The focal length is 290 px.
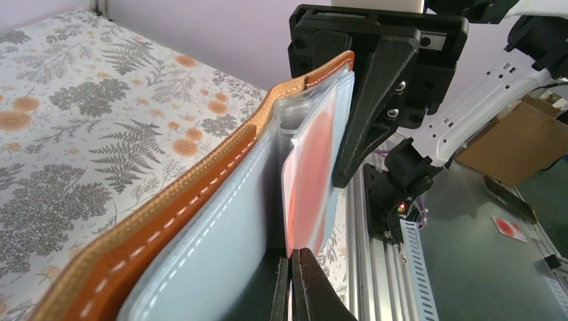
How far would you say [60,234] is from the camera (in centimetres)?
33.6

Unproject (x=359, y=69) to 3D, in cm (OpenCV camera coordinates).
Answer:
(4.4, -5.3, 17.1)

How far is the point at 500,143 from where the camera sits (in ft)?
2.665

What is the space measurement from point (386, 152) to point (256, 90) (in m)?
0.362

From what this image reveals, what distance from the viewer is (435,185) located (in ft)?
2.424

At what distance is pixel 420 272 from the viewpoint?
0.513 metres

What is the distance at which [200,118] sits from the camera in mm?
571

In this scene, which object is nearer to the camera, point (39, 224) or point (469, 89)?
point (39, 224)

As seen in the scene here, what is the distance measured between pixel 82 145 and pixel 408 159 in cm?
52.3

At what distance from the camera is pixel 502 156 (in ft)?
2.749

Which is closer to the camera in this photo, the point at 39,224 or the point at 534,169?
the point at 39,224

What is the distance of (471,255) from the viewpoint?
601 millimetres

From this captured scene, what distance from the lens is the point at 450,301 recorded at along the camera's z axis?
0.494 metres

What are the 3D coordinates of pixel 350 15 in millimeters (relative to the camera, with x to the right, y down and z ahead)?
(39, -85, 170)

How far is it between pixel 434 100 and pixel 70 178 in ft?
1.437

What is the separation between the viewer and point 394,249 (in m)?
0.530

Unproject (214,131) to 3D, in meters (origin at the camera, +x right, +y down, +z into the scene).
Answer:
(-0.137, -0.055, 0.560)

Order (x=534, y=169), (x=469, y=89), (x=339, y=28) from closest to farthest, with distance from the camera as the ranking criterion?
(x=339, y=28)
(x=469, y=89)
(x=534, y=169)

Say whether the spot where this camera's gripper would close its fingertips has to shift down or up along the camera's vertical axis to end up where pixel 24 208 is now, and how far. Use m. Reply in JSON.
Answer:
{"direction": "down", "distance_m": 0.024}

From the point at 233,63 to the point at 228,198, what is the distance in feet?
2.535

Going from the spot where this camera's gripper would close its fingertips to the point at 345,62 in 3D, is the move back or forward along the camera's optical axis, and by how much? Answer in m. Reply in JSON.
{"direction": "forward", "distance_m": 0.034}

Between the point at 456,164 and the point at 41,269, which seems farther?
the point at 456,164

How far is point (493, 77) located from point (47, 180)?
0.631m

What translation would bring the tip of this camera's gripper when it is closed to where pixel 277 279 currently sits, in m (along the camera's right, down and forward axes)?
(-0.004, -0.005, -0.024)

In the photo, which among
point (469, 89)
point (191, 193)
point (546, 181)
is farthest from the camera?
point (546, 181)

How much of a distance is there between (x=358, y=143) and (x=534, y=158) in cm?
97.1

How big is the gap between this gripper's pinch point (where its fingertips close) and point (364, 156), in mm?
91
